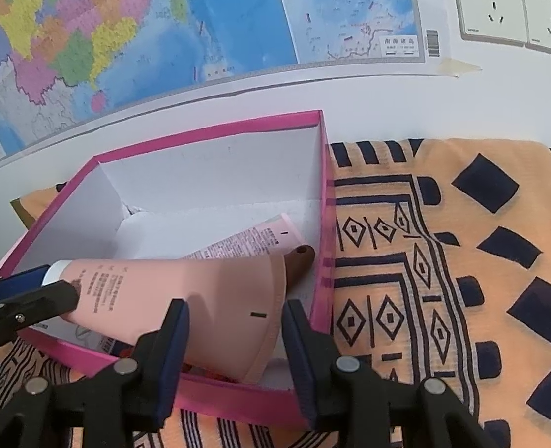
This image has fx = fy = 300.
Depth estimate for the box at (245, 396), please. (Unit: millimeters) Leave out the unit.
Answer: 112
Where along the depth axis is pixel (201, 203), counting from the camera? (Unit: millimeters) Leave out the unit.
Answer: 362
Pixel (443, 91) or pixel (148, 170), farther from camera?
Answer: pixel (148, 170)
